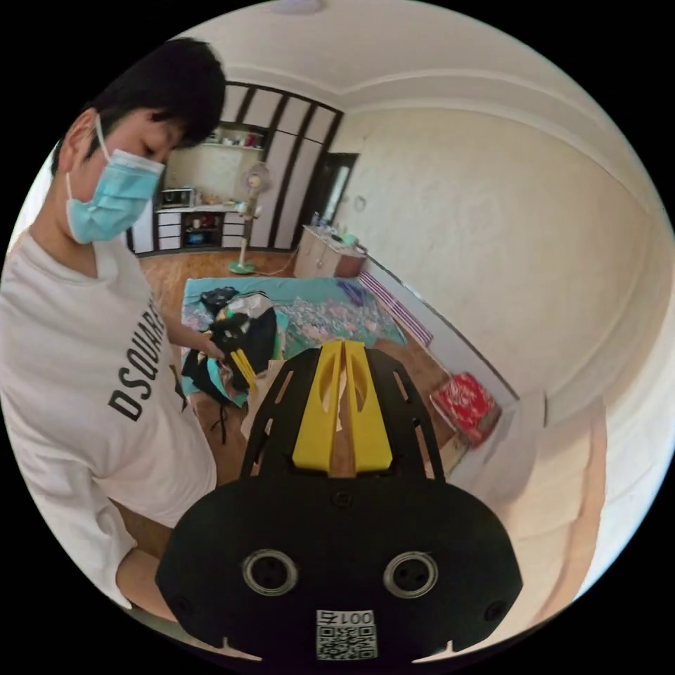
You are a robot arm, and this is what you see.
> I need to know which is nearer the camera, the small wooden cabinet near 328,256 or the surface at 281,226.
small wooden cabinet near 328,256
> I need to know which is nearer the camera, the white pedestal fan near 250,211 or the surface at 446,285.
surface at 446,285
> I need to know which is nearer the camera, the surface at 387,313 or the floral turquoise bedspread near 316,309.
floral turquoise bedspread near 316,309
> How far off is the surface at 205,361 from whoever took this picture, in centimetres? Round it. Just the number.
97
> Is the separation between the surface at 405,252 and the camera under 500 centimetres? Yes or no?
yes
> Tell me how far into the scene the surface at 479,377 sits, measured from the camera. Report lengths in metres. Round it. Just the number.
1.70
